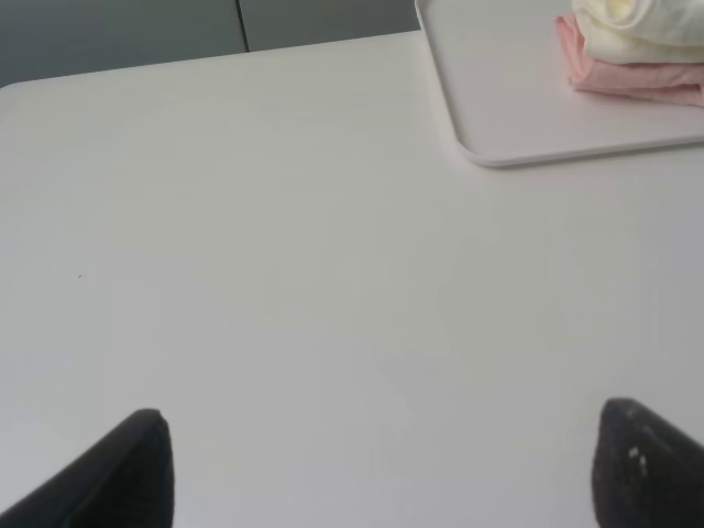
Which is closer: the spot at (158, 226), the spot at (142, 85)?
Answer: the spot at (158, 226)
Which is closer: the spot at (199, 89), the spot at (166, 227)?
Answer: the spot at (166, 227)
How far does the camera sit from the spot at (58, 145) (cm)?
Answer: Around 55.7 centimeters.
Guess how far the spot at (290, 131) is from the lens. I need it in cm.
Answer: Approximately 56.1 centimeters.
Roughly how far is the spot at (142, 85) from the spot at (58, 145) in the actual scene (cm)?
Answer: They're about 9.6 centimeters apart.
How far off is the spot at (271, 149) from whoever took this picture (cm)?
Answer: 54.7 centimeters from the camera.
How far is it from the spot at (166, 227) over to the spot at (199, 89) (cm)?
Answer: I get 16.4 centimeters.
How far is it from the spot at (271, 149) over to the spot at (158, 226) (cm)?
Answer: Estimated: 11.3 centimeters.
